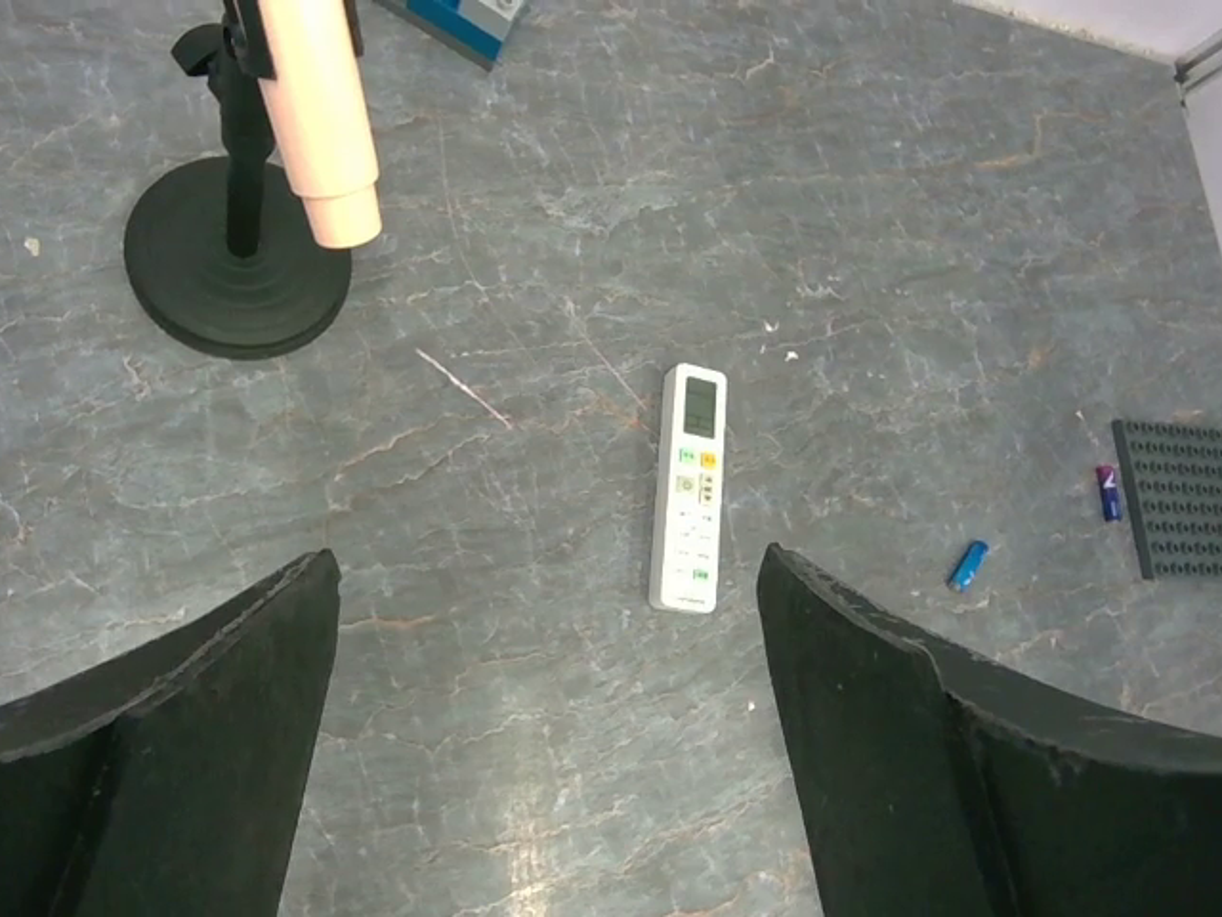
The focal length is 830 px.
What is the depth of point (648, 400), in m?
0.515
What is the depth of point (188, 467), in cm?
41.5
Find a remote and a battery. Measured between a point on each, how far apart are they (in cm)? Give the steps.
Remote: pixel (697, 386), depth ≈ 50.7 cm
Battery: pixel (972, 562), depth ≈ 56.2 cm
Difference in the image plane ≈ 23.0 cm
Depth difference = 56.2 - 50.7 = 5.5 cm
Straight-line distance = √(difference in the image plane² + depth difference²) = √(23.0² + 5.5²) = 23.6 cm
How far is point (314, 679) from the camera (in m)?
0.131
